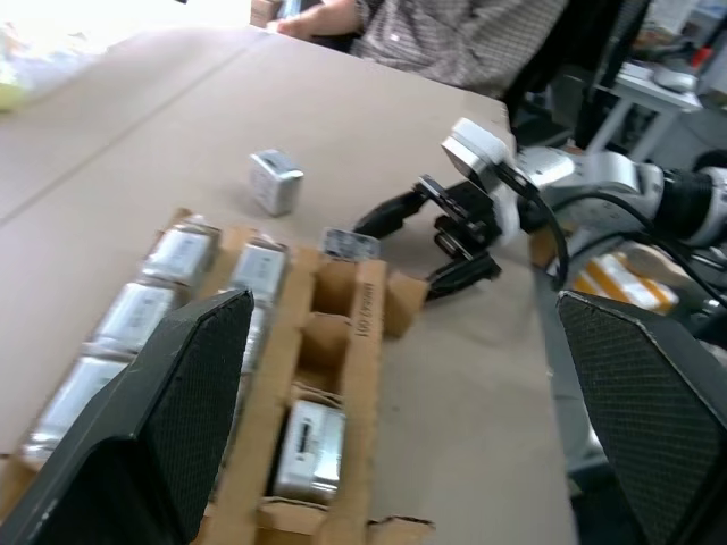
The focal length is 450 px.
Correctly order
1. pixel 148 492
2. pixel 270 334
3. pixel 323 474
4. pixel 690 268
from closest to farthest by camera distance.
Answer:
pixel 148 492
pixel 323 474
pixel 270 334
pixel 690 268

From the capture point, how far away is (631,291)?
4.760 feet

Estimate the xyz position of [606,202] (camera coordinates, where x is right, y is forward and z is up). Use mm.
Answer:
(200, 368, 61)

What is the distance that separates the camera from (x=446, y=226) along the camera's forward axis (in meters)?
0.360

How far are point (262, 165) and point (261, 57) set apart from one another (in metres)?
0.316

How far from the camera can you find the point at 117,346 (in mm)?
196

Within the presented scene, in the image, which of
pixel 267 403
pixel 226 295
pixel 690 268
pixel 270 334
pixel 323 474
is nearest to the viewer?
pixel 226 295

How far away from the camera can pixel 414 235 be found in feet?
1.262

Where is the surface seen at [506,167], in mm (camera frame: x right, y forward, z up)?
(97, 307, 75)

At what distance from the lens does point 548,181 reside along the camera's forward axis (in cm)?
36.6

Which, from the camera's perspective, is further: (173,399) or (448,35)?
(448,35)

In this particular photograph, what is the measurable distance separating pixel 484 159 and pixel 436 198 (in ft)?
0.189

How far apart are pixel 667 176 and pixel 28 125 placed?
0.526 meters

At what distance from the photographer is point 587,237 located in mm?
402

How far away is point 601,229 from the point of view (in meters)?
0.390

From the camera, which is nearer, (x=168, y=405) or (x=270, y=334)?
(x=168, y=405)

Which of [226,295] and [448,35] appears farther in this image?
[448,35]

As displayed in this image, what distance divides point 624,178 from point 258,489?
0.352 meters

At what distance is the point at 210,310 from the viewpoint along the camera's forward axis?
0.080 meters

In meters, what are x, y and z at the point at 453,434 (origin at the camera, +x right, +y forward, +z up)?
(0.051, 0.255, -0.090)

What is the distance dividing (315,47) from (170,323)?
2.266 ft

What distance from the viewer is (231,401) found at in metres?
0.086

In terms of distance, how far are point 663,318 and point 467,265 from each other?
0.855 ft
